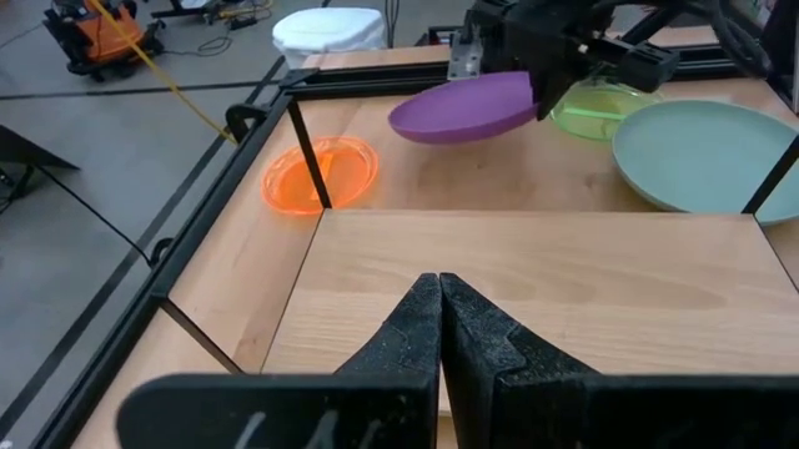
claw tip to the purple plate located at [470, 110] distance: 40.5 cm
